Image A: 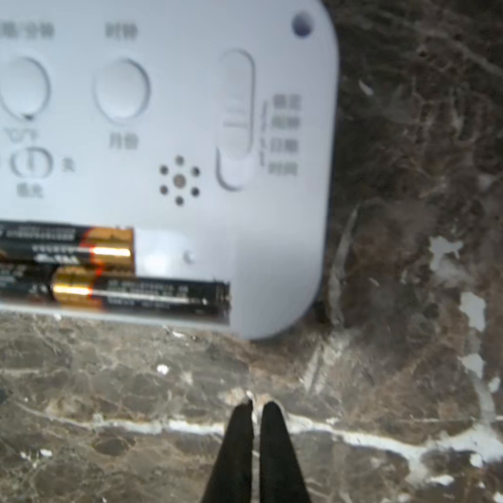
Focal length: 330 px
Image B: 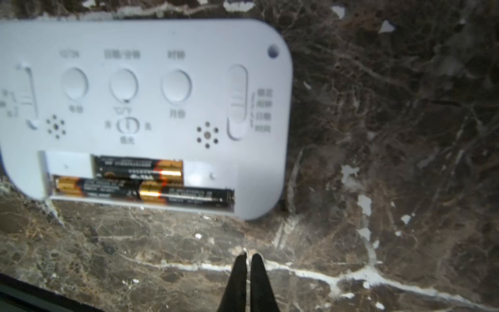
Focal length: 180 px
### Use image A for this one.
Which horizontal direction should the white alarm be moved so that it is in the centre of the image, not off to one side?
right

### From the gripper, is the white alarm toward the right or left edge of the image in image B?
left

